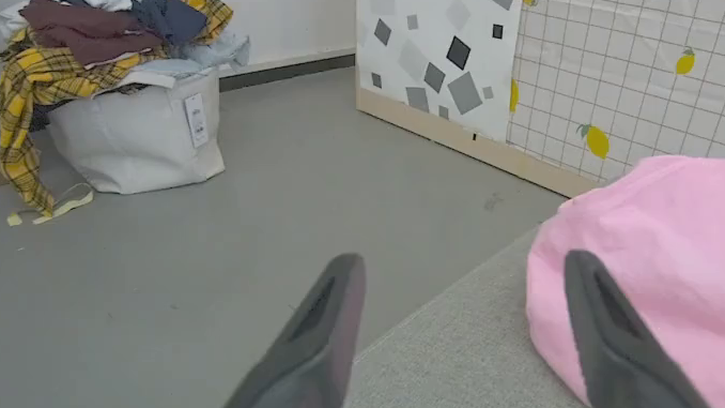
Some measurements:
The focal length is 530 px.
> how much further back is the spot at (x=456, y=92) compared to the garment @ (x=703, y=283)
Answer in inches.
around 42.7 inches
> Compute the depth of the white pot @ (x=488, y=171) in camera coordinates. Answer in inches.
I can't tell, because I don't see any white pot.
